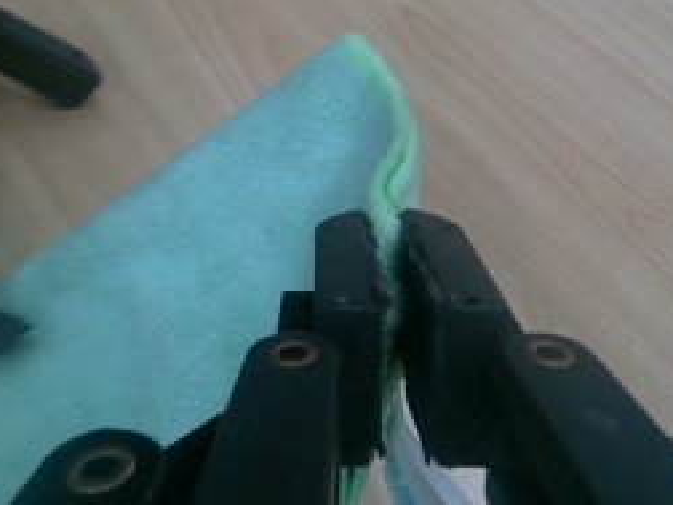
Is pixel (474,386) or is pixel (455,17) the farther one from the camera?
=> pixel (455,17)
Point to the green towel, then give the depth in centimeters.
=> (169,308), 18 centimetres
Looking at this photo, what's the depth of pixel (78,142)? Round it.
=> 21 centimetres
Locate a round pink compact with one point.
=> I can't answer that: there isn't a round pink compact in the photo.
